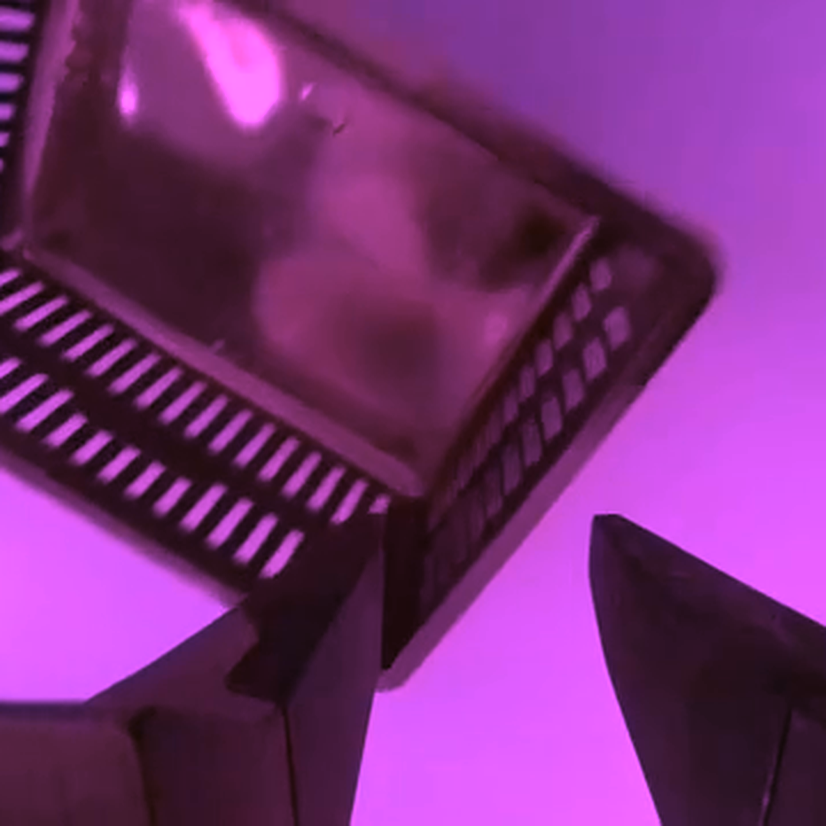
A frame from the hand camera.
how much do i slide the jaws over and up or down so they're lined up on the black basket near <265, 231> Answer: left by 5 centimeters, then up by 4 centimeters
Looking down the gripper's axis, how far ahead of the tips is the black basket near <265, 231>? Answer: 9 centimeters
